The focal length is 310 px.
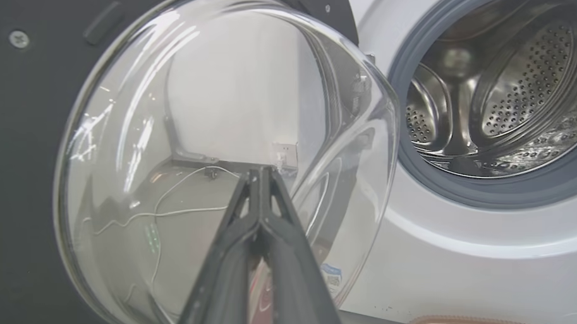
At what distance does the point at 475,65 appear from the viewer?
2.510 ft

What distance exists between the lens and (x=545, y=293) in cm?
53.0

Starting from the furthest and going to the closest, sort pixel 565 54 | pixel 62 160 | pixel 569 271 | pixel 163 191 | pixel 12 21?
pixel 565 54 > pixel 569 271 > pixel 163 191 > pixel 62 160 > pixel 12 21

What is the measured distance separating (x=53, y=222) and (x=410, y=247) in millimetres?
536

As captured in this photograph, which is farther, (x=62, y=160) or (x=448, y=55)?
(x=448, y=55)

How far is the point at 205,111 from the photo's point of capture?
7.96 inches

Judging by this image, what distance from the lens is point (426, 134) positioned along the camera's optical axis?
0.856 meters

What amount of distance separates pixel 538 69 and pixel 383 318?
2.179 ft

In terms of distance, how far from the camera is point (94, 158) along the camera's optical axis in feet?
0.526

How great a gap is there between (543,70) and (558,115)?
0.108m

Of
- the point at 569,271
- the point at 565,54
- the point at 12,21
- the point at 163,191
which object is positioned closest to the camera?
the point at 12,21

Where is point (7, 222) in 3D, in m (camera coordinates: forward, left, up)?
(0.137, 0.134, -0.029)

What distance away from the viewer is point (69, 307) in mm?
166

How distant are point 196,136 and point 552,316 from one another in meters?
0.679

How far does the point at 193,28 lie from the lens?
18.6 centimetres

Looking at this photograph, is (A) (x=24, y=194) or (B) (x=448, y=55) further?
(B) (x=448, y=55)

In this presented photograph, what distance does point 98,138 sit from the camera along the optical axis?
16.0 cm

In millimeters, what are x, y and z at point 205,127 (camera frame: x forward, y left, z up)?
(205, 56, 23)

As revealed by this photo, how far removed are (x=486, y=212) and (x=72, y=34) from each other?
0.576m

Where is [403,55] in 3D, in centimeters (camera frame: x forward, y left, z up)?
(44.6, -16.0, 15.0)

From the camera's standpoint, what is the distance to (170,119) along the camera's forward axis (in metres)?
0.186

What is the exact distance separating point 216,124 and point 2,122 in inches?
4.50

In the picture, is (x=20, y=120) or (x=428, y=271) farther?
(x=428, y=271)
